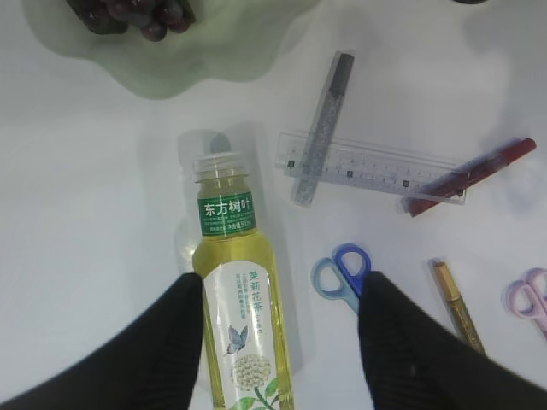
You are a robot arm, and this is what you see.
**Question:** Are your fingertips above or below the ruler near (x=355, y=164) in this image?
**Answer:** below

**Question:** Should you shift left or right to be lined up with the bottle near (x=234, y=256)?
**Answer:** left

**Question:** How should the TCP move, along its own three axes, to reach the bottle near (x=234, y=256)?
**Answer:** 1.2 inches to the left, 2.9 inches down, 6.0 inches forward

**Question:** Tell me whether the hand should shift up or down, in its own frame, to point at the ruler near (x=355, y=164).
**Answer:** down

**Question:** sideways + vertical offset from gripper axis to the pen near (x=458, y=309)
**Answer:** 6.2 inches to the right, 6.2 inches down

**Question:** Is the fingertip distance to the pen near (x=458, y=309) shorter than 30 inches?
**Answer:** yes

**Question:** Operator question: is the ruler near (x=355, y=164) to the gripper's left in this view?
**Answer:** no

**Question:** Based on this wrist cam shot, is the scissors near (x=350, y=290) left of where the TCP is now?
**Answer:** no

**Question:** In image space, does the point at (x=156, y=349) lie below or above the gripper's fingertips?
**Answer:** below

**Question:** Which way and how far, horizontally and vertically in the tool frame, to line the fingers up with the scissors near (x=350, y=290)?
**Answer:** 2.5 inches to the right, 5.4 inches down

